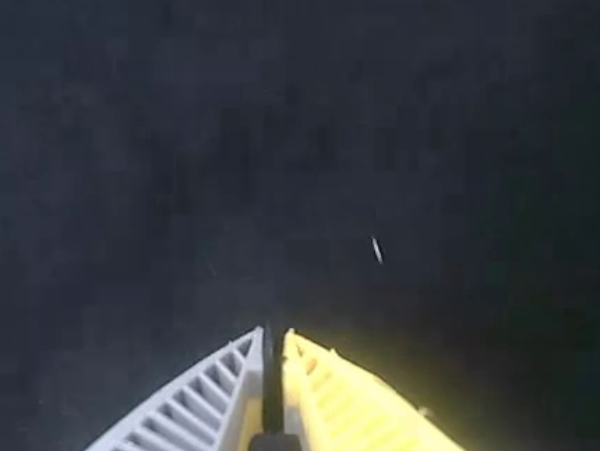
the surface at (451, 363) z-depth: 6 in
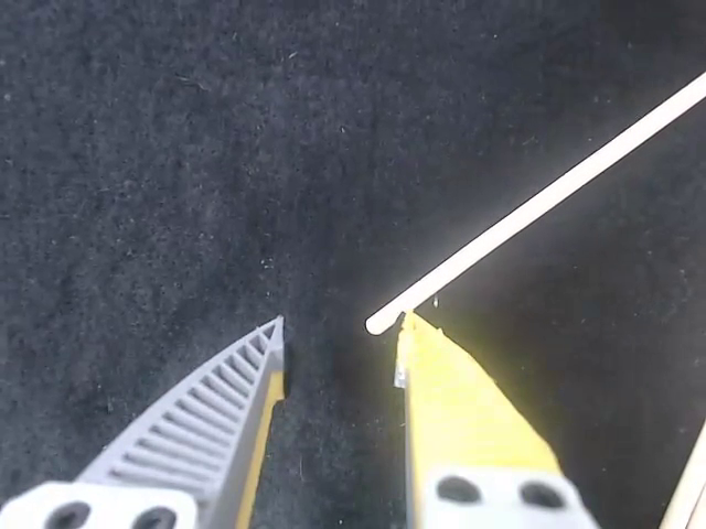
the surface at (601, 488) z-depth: 6 in
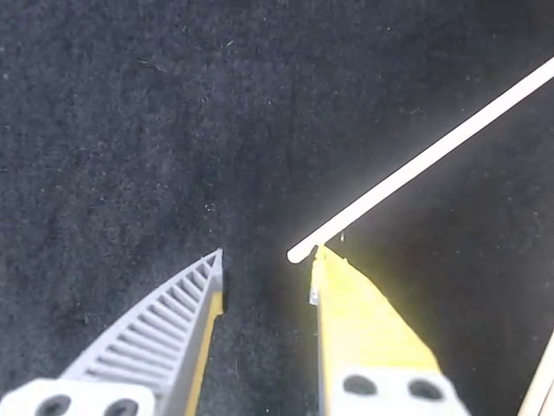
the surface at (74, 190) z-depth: 6 in
